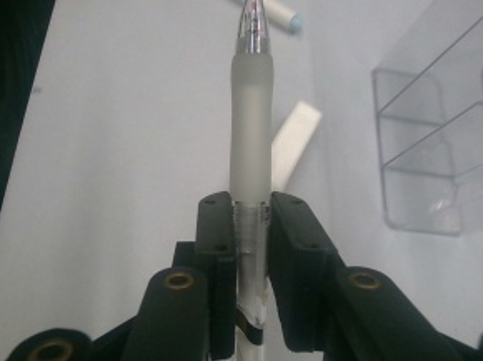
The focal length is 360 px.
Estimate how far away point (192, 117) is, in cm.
23.3
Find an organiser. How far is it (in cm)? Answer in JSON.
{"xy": [470, 74], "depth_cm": 17.6}
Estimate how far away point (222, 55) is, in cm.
25.2
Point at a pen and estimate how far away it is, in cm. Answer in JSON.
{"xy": [252, 64], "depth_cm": 10.4}
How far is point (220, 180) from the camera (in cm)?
22.3
